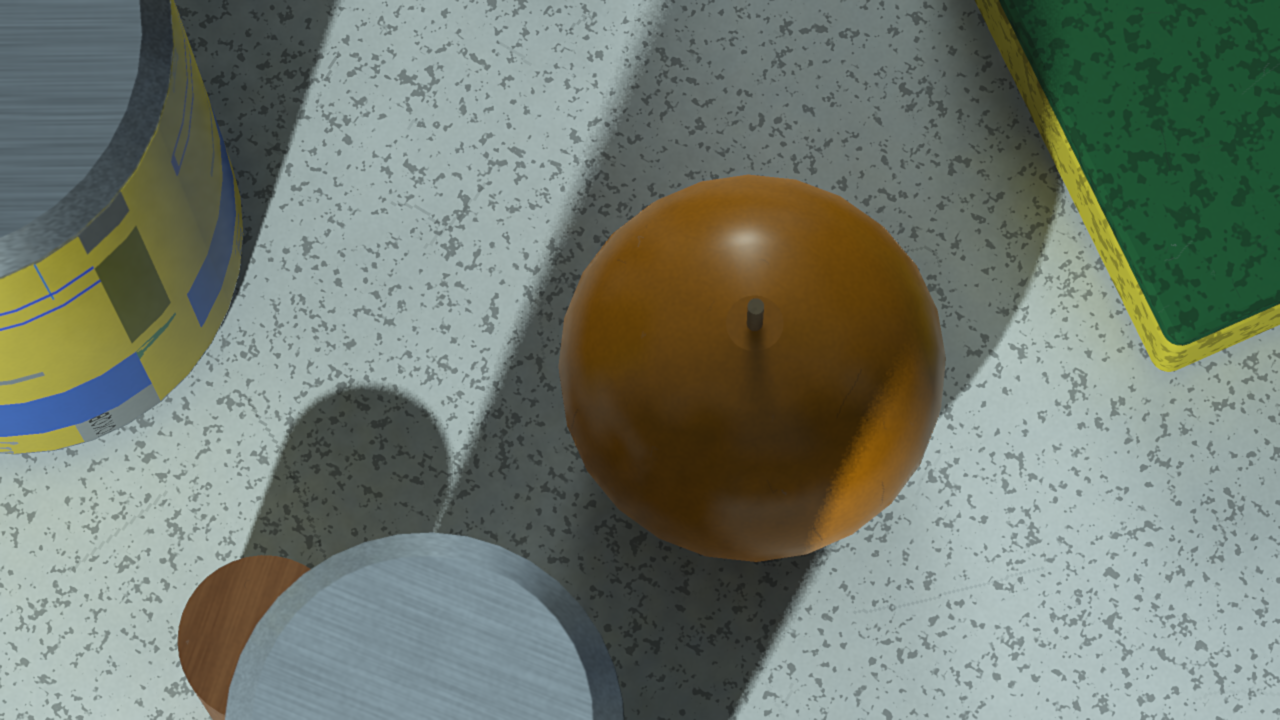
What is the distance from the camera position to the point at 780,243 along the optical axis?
66.2 centimetres

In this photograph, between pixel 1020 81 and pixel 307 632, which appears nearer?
pixel 307 632

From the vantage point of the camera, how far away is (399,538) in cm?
57.4

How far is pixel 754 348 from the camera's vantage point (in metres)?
0.656

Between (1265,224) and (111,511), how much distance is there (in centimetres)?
19.5

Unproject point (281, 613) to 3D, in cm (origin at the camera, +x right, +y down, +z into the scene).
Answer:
(-4.8, 3.4, 57.0)

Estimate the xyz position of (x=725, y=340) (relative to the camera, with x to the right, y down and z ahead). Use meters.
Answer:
(0.013, -0.003, 0.656)

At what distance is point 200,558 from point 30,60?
122mm

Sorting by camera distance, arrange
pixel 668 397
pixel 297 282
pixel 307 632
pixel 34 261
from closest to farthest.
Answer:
pixel 307 632, pixel 34 261, pixel 668 397, pixel 297 282

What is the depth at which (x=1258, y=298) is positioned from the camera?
690 mm

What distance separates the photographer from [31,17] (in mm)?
614

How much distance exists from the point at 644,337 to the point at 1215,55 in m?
0.111

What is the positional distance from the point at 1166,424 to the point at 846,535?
0.212 feet

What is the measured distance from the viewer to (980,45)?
72.7 centimetres

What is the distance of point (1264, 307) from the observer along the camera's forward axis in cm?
69.2

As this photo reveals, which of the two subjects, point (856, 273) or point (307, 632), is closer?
point (307, 632)

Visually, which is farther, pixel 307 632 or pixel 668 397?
pixel 668 397

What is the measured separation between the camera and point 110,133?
0.609 meters

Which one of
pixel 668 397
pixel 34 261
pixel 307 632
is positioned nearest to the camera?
pixel 307 632

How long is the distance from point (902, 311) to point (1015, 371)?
0.052m

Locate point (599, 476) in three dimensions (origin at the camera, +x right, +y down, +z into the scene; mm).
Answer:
(-6, 18, 676)

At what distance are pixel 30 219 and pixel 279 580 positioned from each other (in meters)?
0.089

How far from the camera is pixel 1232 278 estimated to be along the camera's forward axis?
0.691 meters
